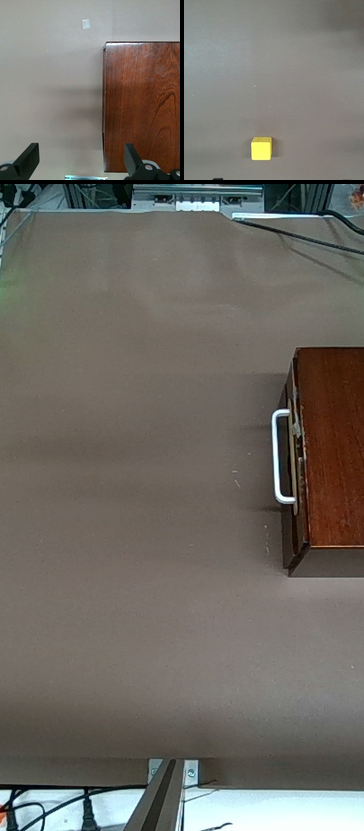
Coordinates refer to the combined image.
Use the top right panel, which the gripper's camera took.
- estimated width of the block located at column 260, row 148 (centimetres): 5.4
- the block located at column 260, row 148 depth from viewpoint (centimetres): 52.5
